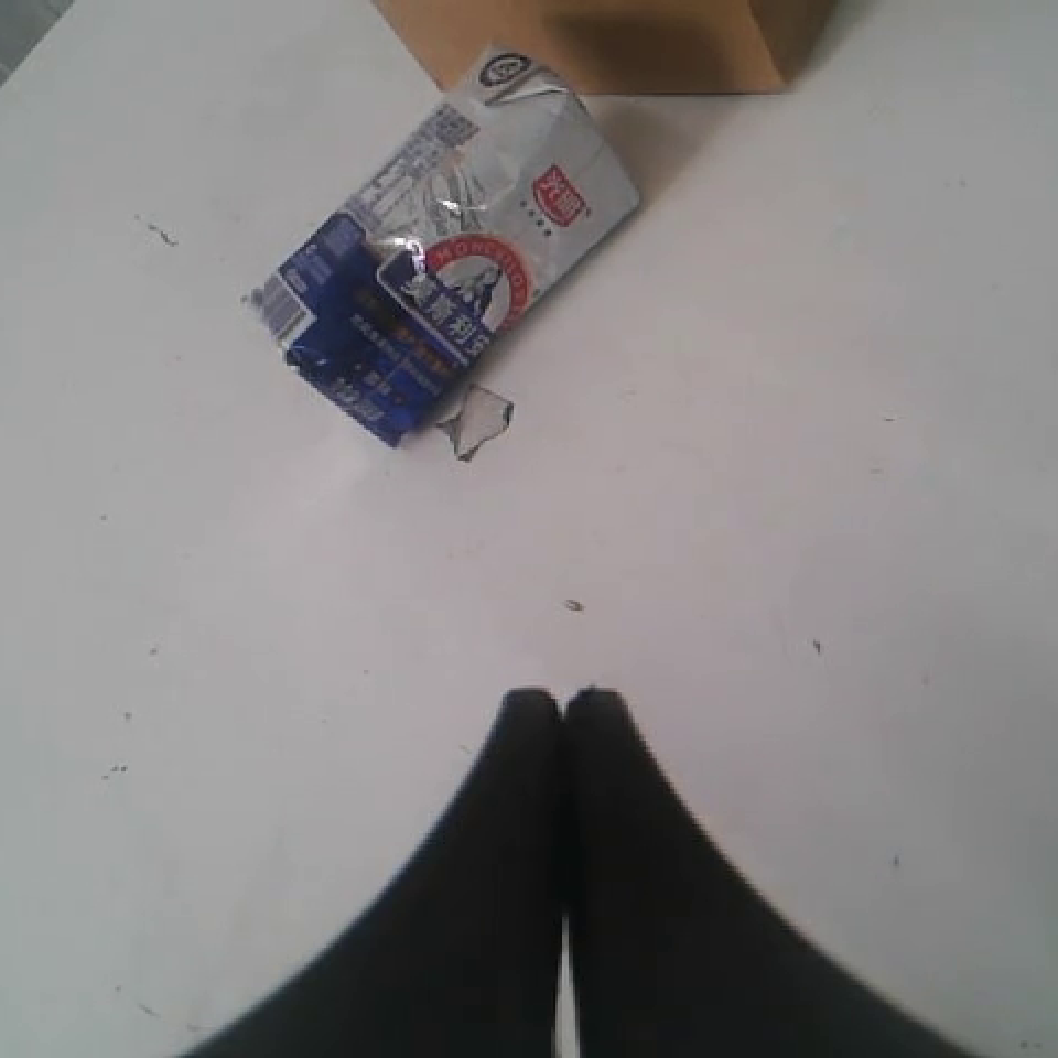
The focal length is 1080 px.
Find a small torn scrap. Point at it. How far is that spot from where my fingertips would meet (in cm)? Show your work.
Where the fingertips would meet: at (562, 769), depth ≈ 12.0 cm
Small torn scrap: at (486, 417), depth ≈ 28.7 cm
Ahead = object depth - fingertip depth = 28.7 - 12.0 = 16.7 cm
Right of the fingertips ≈ -1.8 cm
Down from the fingertips ≈ -4.8 cm
Distance = √(ahead² + right² + down²) = √(16.7² + (-1.8)² + (-4.8)²) = 17.5 cm
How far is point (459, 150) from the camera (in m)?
0.266
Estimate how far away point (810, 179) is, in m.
0.269
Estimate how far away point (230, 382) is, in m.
0.355
